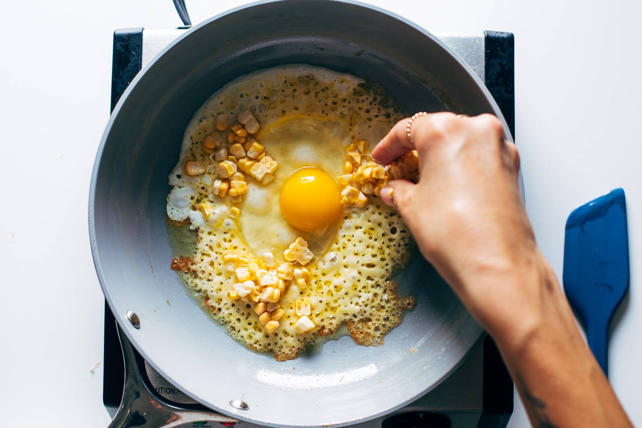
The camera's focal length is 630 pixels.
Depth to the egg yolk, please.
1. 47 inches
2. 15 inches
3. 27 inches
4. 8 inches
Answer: 2
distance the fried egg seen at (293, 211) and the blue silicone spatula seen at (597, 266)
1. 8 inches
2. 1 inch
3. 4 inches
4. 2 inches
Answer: 1
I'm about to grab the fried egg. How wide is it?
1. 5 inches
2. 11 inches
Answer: 1
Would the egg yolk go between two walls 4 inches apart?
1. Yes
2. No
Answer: 1
